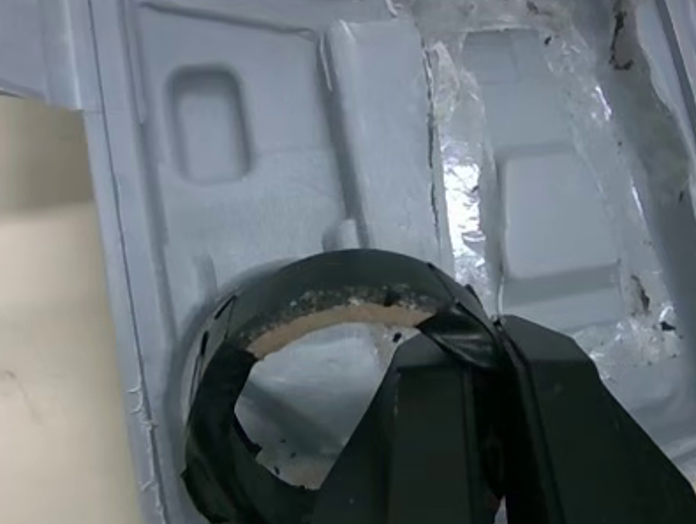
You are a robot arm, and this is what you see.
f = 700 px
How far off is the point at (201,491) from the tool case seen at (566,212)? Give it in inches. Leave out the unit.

3.8

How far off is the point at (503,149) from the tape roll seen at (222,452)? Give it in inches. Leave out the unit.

3.7

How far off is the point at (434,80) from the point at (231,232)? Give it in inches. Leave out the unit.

2.1

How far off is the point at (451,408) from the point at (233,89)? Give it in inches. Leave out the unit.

3.6

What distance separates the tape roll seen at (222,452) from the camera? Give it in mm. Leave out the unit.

83

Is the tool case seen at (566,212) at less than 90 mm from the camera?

no

